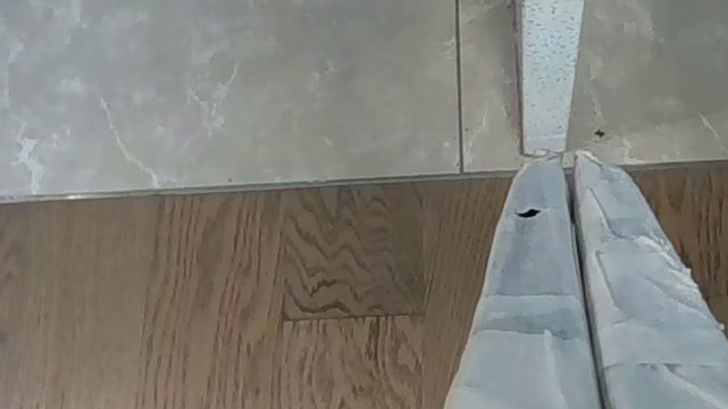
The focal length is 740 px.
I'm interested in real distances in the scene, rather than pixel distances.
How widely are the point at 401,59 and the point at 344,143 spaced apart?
0.108 metres

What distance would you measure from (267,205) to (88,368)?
0.213 metres

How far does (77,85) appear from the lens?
825 mm

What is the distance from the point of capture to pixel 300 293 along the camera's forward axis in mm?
702

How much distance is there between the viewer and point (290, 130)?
76.4 centimetres

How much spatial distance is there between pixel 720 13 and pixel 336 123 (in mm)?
412

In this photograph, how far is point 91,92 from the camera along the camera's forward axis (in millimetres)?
819

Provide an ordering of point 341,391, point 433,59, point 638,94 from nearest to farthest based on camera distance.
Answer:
point 341,391
point 638,94
point 433,59

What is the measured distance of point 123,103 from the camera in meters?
0.808

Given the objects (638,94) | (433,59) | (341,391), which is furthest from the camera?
(433,59)

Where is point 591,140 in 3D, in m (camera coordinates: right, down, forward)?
(0.223, -0.062, 0.703)

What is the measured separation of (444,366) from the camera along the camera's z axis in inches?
25.77

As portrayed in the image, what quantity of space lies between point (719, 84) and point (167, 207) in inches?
21.85

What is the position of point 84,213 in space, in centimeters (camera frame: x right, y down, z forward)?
(-26.2, 0.9, 77.0)

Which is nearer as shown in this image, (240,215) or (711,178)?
(711,178)

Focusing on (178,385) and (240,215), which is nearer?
(178,385)

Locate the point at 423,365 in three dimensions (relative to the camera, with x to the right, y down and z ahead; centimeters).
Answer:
(5.4, 14.4, 65.7)

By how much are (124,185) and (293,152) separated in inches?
6.54

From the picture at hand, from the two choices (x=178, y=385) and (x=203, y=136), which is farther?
(x=203, y=136)

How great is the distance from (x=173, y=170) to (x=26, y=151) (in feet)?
0.501

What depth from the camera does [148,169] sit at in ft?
2.545

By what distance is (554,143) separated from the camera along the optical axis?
682mm

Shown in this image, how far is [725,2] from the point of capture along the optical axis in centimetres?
72.2
